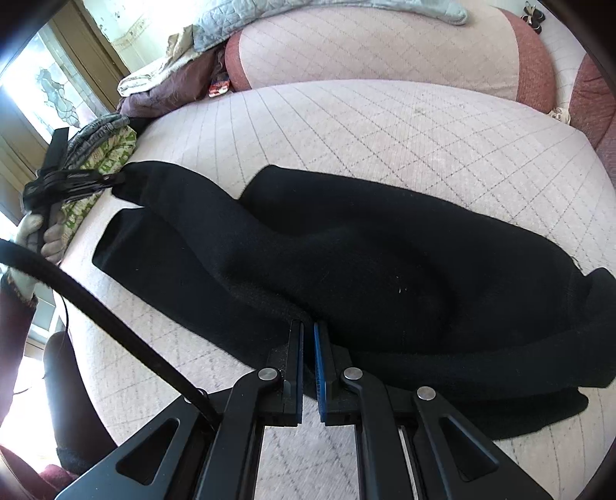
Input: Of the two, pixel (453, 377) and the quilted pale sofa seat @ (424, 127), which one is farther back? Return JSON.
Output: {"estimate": "quilted pale sofa seat @ (424, 127)"}
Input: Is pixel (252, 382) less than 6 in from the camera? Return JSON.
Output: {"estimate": true}
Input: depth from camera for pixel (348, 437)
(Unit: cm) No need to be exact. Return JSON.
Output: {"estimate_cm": 10}
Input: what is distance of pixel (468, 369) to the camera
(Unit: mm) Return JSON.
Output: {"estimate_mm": 96}
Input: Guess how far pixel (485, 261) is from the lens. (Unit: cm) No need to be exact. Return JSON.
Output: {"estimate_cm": 12}
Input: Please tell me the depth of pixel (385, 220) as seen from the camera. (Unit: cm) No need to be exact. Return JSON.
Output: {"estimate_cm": 15}
